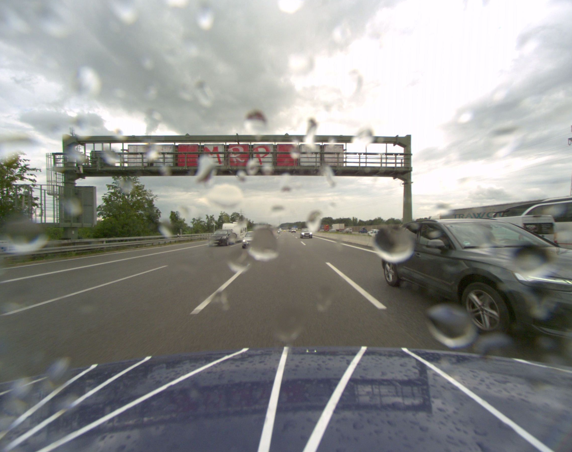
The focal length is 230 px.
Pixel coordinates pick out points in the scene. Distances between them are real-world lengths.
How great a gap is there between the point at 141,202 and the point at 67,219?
30.3 m

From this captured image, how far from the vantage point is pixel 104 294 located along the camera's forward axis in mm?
6372

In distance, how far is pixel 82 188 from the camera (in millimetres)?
17874

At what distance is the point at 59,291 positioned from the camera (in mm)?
6832

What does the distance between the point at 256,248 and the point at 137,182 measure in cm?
3648

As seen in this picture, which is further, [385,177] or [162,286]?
[385,177]

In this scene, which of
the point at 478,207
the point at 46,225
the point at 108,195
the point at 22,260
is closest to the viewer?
the point at 22,260

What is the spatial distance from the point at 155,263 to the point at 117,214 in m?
36.1

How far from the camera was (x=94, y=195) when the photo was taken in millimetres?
18003

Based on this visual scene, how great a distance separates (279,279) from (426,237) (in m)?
4.72

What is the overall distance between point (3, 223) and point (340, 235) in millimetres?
37241

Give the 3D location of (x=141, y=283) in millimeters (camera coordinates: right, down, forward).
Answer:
(-4804, 1913, 7615)

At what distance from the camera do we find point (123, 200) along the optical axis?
41.2 m

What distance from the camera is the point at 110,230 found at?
35844 millimetres

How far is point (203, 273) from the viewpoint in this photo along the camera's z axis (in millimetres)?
9102

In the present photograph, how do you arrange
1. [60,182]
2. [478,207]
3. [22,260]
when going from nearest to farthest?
[22,260], [60,182], [478,207]

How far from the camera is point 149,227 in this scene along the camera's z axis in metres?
53.7

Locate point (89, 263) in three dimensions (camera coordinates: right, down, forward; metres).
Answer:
(-10.89, 2.11, 12.77)

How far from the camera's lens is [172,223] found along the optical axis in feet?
210

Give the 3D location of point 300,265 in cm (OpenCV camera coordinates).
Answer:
(67, 180, 1041)

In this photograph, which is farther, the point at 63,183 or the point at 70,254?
the point at 63,183

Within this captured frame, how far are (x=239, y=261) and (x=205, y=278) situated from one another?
13.5 ft
